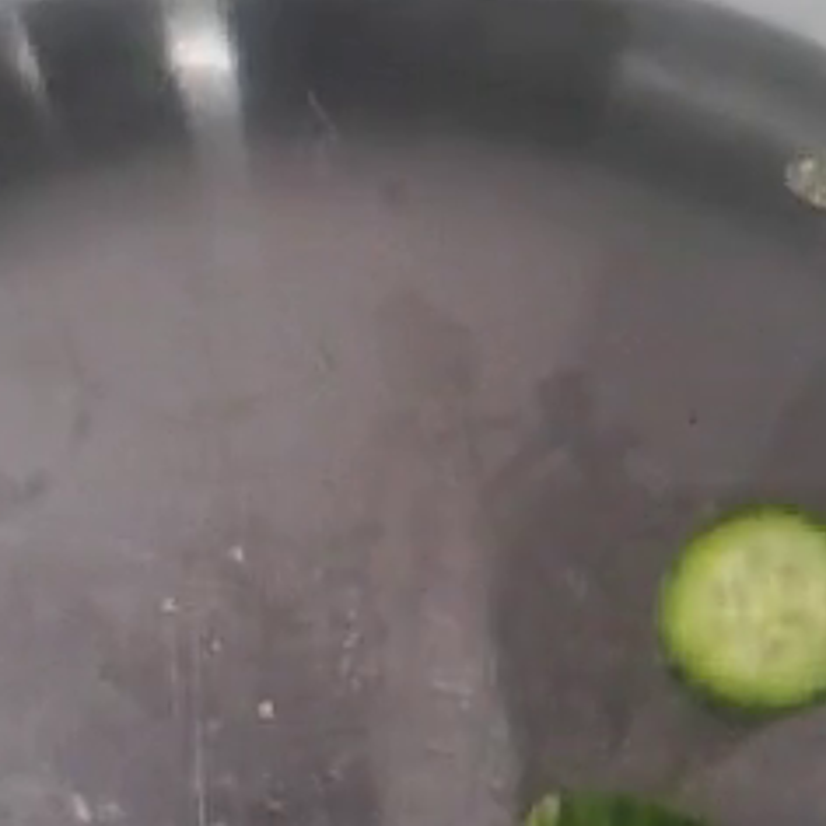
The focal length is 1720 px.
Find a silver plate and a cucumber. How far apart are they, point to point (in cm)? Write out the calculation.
Silver plate: pixel (120, 449), depth ≈ 20.4 cm
Cucumber: pixel (764, 596), depth ≈ 20.0 cm
Difference in the image plane ≈ 7.8 cm
Depth difference = 20.4 − 20.0 = 0.4 cm
Total distance = √(difference in the image plane² + depth difference²) = √(7.8² + 0.4²) = 7.8 cm
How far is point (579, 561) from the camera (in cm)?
20.6
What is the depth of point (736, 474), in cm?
20.9
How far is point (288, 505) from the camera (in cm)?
20.5
